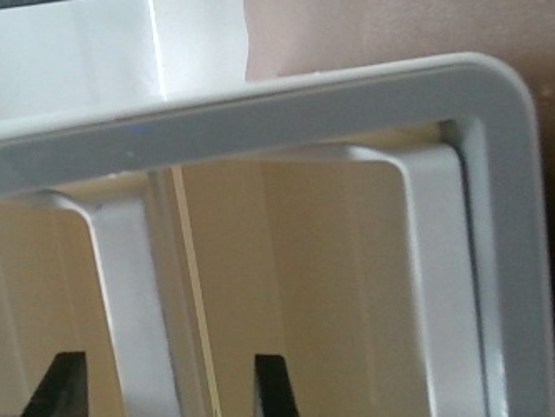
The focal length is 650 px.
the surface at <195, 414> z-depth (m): 0.15
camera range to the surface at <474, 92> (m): 0.13
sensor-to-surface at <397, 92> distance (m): 0.13
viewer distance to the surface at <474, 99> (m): 0.13
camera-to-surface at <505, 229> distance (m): 0.14
